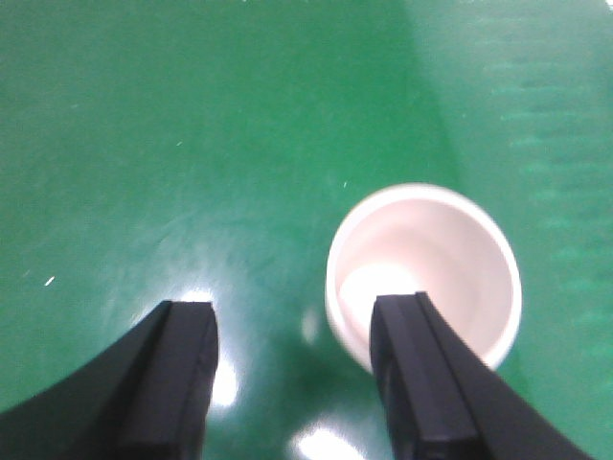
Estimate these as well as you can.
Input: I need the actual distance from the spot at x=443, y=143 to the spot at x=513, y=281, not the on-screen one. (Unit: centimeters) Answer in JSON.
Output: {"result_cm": 15.2}
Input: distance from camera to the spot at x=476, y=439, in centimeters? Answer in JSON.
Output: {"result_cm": 6.8}
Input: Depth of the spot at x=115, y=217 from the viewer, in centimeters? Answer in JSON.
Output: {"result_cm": 30.7}
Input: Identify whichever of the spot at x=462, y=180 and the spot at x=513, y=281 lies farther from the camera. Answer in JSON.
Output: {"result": "spot at x=462, y=180"}
